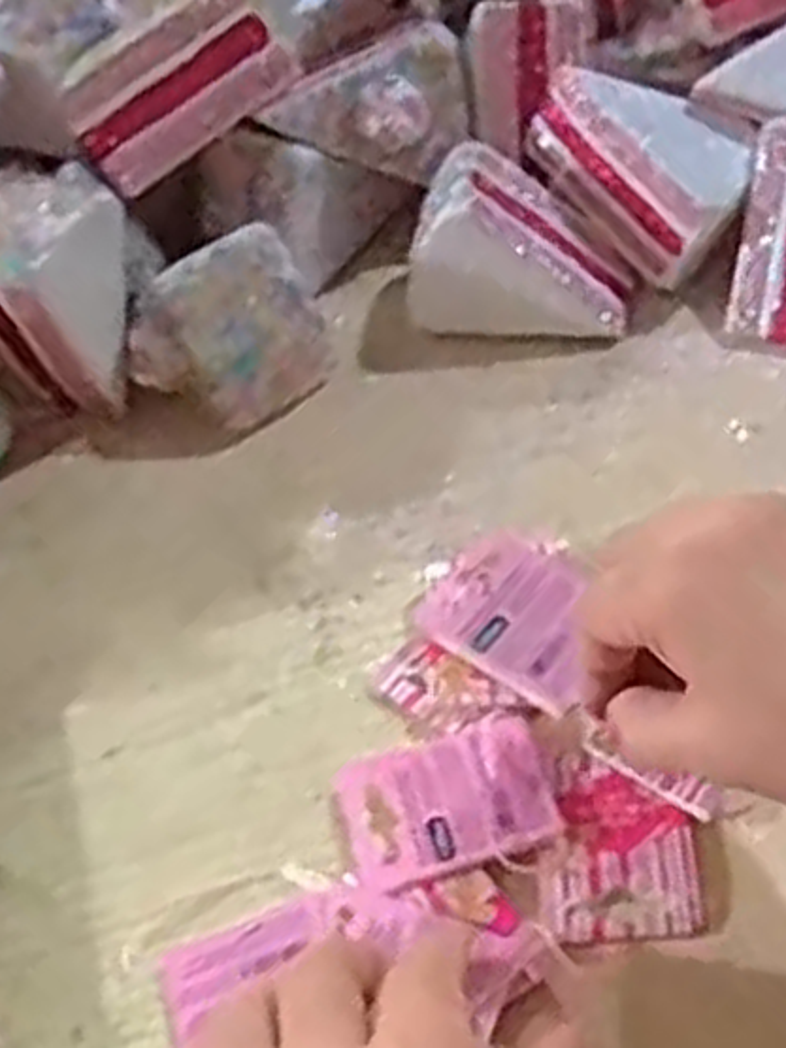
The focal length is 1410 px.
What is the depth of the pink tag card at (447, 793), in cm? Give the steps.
Endpoints: (343, 834), (557, 772)
Physical span ≈ 6.6 cm
Apparent span = √((557 − 343)² + (834 − 772)²) = 223 px
Distance from the camera = focal length × physical span / apparent span = 1410 × 6.6 / 223 = 41.7 cm
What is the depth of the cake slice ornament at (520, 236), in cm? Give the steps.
Endpoints: (406, 282), (635, 282)
Physical span ≈ 9.2 cm
Apparent span = 635 − 406 = 229 px
Distance from the camera = focal length × physical span / apparent span = 1410 × 9.2 / 229 = 56.6 cm
